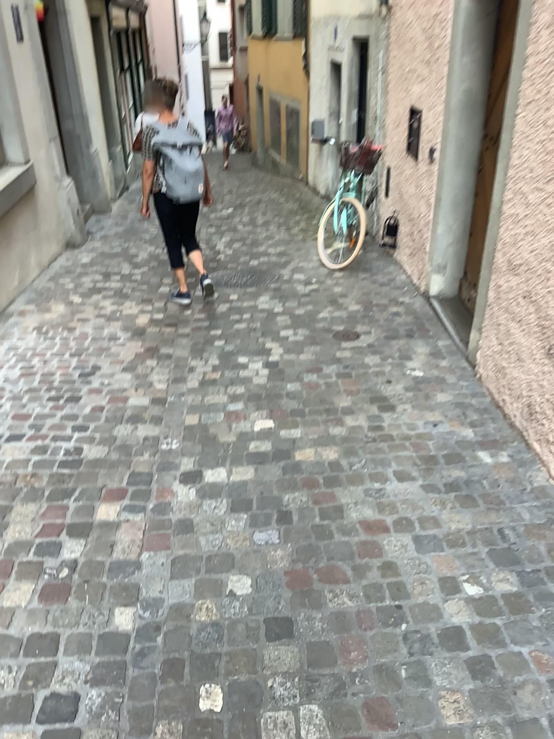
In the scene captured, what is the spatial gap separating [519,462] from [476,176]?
2080 mm

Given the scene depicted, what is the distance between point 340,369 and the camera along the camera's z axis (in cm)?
381

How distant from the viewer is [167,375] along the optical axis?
12.5 feet

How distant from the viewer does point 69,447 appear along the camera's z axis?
2979 mm

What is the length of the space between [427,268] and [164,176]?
200 centimetres

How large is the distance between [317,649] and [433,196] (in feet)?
10.5

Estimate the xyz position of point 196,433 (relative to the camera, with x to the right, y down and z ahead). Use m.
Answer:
(-0.41, 0.37, 3.13)

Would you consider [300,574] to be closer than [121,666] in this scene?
No

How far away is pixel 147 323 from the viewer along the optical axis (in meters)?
4.76

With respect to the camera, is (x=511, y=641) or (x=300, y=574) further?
(x=300, y=574)

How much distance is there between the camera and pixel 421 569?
209 centimetres

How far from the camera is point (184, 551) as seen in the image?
2262 mm

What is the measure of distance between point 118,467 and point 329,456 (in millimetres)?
973

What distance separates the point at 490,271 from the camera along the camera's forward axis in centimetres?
287

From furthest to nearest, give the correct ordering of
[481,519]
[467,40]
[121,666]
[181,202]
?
[181,202] → [467,40] → [481,519] → [121,666]

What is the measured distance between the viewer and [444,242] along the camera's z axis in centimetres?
414

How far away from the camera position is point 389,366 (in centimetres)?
379

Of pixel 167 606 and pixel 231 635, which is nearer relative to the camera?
pixel 231 635

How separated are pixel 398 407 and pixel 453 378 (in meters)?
0.51

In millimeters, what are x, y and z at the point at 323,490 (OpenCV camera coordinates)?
(200, 546, 2586)

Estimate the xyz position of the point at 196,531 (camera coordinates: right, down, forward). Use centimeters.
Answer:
(-31, 66, 238)

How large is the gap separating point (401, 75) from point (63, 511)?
3.66m

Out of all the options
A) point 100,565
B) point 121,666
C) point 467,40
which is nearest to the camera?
point 121,666
